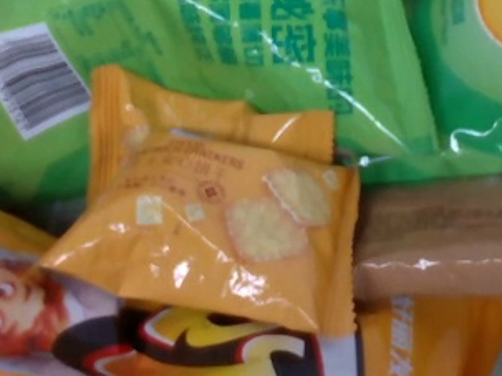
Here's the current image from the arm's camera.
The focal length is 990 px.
the orange pack located at (237, 231) longest visible dimension - 0.08 metres
the orange pack located at (237, 231) est. width - 0.05 metres
